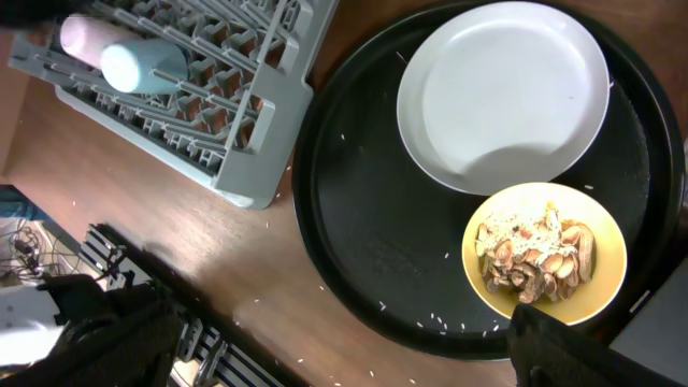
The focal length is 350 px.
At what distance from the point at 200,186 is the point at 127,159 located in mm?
175

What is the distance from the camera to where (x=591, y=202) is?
279mm

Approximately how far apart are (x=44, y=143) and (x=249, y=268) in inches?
21.78

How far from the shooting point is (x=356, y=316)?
1.274ft

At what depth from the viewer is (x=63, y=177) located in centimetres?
65.5

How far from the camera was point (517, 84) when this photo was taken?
345mm

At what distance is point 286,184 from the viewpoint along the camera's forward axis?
45.6 centimetres

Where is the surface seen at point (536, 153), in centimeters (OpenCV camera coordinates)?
(18.9, -3.8, 33.5)

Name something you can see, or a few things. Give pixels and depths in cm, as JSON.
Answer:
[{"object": "blue cup", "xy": [134, 62], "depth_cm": 42.3}, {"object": "round tray", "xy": [366, 237], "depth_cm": 40.4}, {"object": "bowl", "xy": [546, 258], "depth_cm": 31.2}]

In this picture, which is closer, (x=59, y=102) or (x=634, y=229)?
(x=634, y=229)

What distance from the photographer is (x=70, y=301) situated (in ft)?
1.228

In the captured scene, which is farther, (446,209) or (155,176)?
(155,176)

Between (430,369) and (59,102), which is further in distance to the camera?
(59,102)

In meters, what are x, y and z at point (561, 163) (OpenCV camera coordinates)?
(0.203, -0.026, 0.318)

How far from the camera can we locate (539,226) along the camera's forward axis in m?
0.321

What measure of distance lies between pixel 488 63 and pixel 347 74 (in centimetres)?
15.7

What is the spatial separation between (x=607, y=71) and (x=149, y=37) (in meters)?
0.607

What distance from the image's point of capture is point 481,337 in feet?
1.128
